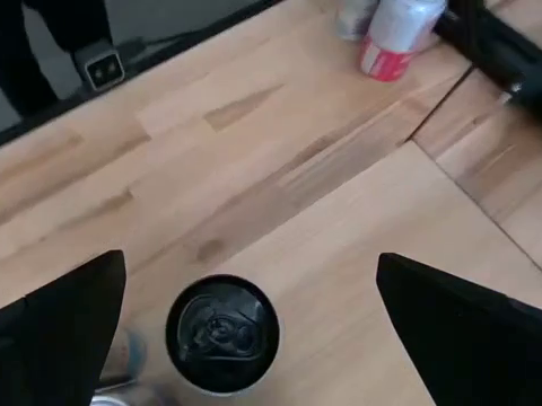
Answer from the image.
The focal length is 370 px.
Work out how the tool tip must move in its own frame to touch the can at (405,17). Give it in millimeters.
184 to the right; 106 up; 344 forward
